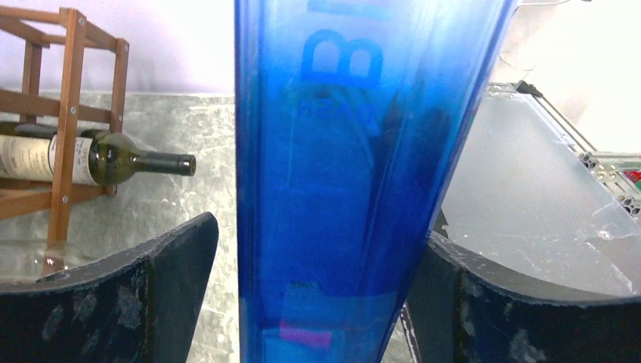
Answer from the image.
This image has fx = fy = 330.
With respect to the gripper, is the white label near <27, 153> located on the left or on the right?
Left.
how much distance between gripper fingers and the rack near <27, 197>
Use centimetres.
~35cm.
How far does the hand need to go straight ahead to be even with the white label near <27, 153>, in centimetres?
~19cm.
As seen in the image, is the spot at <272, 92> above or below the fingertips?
Above.
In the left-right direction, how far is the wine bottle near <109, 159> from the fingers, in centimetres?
26cm left.
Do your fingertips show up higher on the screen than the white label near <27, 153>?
No.
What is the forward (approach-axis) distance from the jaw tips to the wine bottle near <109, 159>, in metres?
~0.20m.
